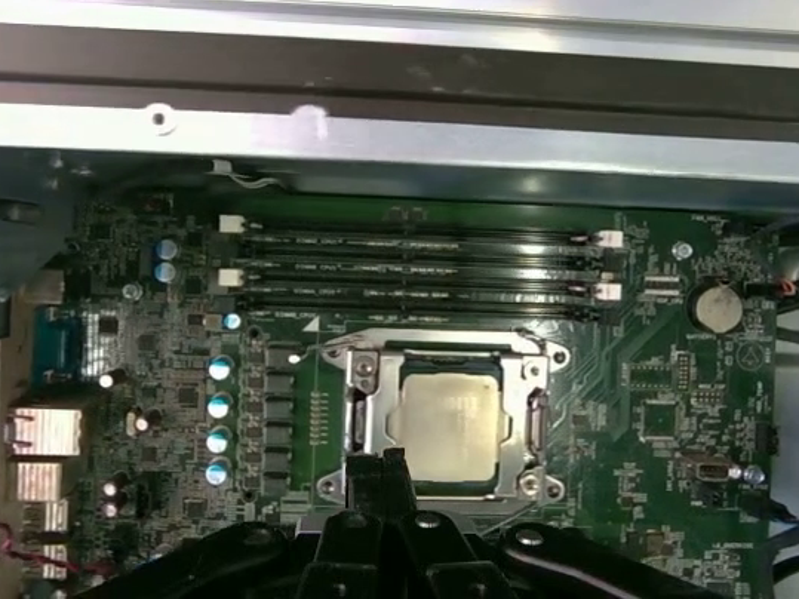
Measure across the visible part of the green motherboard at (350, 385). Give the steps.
Real span ≈ 29.0 cm
Endpoints: (80, 371), (772, 407)
Span in pixels = sqrt((772 - 80)^2 + (407 - 371)^2) = 693 px
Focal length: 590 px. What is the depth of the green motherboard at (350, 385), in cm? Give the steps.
Distance from the camera = focal length * real span / span in pixels = 590 * 29.0 / 693 = 24.7 cm
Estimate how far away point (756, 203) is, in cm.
23.1
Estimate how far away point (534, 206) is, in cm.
24.3
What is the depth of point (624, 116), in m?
0.092
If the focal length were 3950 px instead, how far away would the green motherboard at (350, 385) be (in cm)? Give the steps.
Distance from the camera = focal length * real span / span in pixels = 3950 * 29.0 / 693 = 165.3 cm
